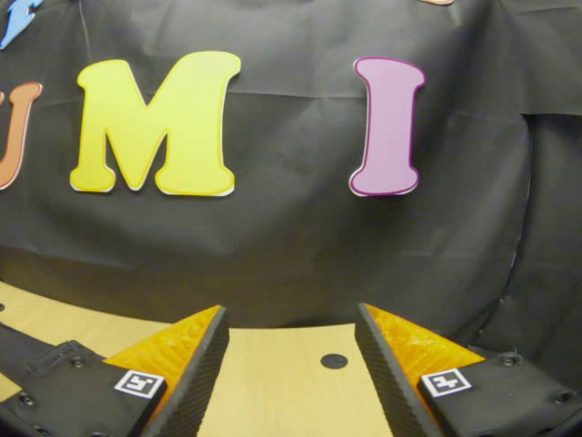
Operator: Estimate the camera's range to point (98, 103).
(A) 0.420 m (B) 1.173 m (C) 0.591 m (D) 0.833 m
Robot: (A)
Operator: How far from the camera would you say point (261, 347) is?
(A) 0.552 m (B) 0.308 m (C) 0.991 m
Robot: (A)
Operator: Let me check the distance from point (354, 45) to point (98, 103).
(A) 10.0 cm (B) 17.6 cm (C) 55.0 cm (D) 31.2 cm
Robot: (C)
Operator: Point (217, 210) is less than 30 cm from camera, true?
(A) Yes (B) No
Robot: (B)
